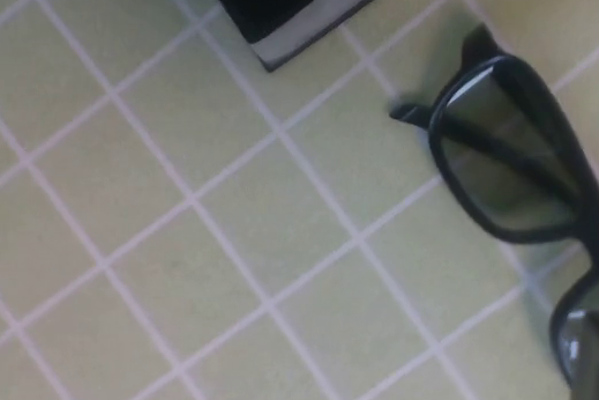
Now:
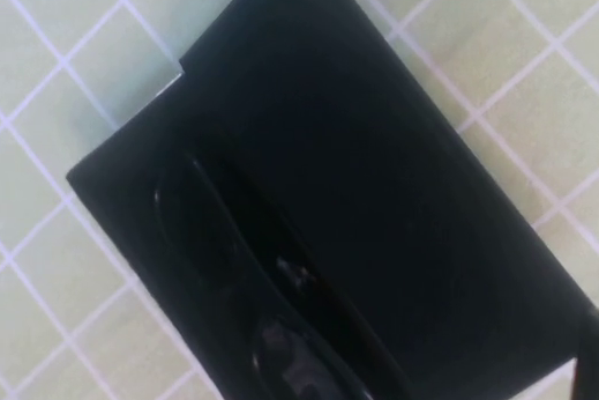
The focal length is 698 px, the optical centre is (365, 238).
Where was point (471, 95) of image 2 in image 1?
out of view
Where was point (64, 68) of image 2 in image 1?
out of view
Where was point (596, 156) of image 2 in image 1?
out of view
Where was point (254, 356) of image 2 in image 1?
out of view
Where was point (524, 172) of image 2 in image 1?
out of view
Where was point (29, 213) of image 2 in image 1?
out of view
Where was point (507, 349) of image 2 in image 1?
out of view
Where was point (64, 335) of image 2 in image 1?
out of view
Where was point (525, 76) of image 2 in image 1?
out of view
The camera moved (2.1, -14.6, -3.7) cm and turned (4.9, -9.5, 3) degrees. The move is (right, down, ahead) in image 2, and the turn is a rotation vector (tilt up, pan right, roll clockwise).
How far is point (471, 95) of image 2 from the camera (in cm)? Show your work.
Match in image 1: out of view, so can't triangulate
Depth by eye ≈ 29.8 cm
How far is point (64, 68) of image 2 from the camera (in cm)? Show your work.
Match in image 1: out of view, so can't triangulate
Depth by eye ≈ 34.0 cm
